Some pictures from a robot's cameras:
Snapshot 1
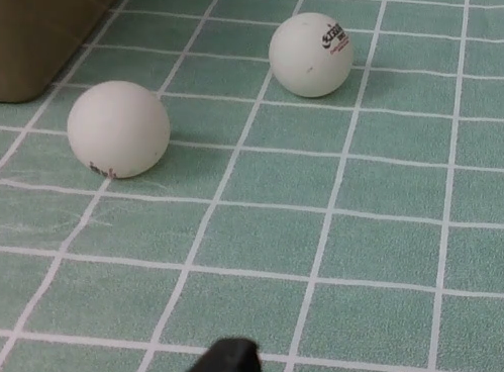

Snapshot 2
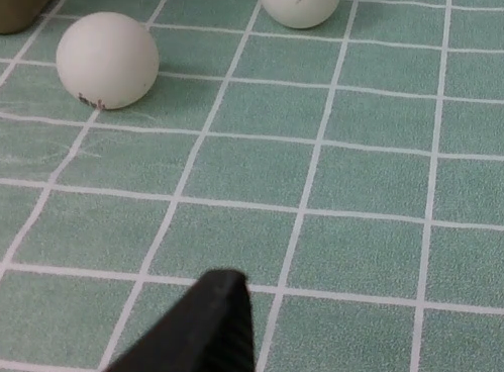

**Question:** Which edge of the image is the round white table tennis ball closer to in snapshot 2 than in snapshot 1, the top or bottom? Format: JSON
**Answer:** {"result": "top"}

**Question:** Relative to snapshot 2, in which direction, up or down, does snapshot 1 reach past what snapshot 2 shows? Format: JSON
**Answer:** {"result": "up"}

